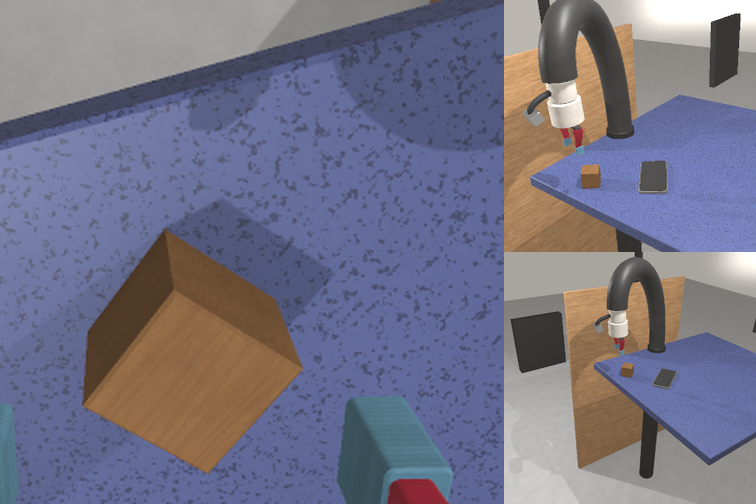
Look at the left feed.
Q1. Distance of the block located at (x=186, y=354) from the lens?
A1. ~20.2 cm.

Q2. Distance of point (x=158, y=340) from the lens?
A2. ~19.9 cm.

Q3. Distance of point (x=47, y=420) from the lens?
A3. ~25.5 cm.

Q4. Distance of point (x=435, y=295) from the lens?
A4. ~25.8 cm.

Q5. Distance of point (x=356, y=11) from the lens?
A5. ~109.2 cm.

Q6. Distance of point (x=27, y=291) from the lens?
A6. ~23.4 cm.

